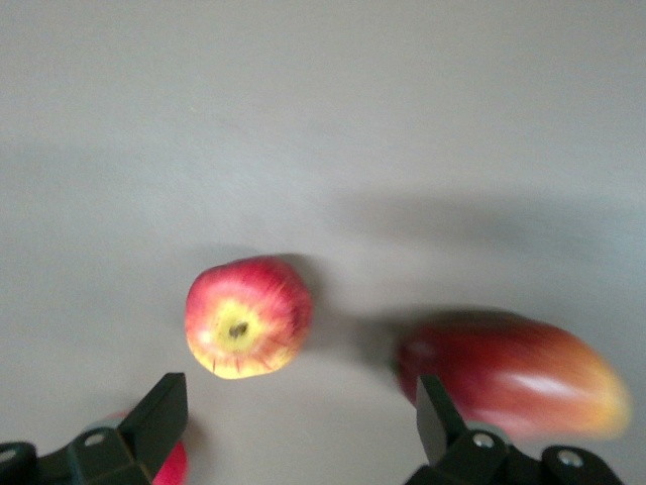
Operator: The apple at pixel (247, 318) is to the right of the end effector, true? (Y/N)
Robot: N
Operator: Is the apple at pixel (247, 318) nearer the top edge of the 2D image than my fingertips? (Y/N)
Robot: Y.
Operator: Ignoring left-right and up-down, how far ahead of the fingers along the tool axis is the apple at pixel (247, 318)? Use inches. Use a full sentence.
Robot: Depth-wise, along the approach, the apple at pixel (247, 318) lies in front of the fingers by 1.7 inches.
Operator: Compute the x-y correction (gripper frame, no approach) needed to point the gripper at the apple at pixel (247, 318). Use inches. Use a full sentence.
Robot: The in-plane displacement from the gripper axis to the apple at pixel (247, 318) amounts to 1.2 inches left and 0.8 inches up.
